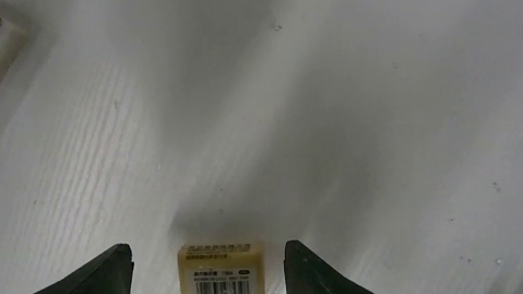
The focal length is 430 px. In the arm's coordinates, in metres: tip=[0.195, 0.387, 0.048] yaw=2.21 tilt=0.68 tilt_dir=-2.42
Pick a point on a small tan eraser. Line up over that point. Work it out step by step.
Small tan eraser: pixel (218, 274)
Where the gripper would land: (213, 234)
Gap right in the image ≈ 0.002 m
Gap up in the image ≈ -0.012 m
Image right, in the arm's axes = (cos(yaw), sin(yaw)) = (cos(2.21), sin(2.21)) = (-0.597, 0.803)
Image up, in the arm's axes = (-sin(yaw), cos(yaw)) = (-0.803, -0.597)
Move = gap right × image right + gap up × image up = 0.002 × (-0.597, 0.803) + (-0.012) × (-0.803, -0.597) = (0.008, 0.009) m
Goal = tip + move = (0.195, 0.387) + (0.008, 0.009) = (0.203, 0.396) m
Distance to move = √(0.008² + 0.009²) = 0.012 m
Lined up before moving (within 0.02 m)? 0.012 < 0.02, so yes
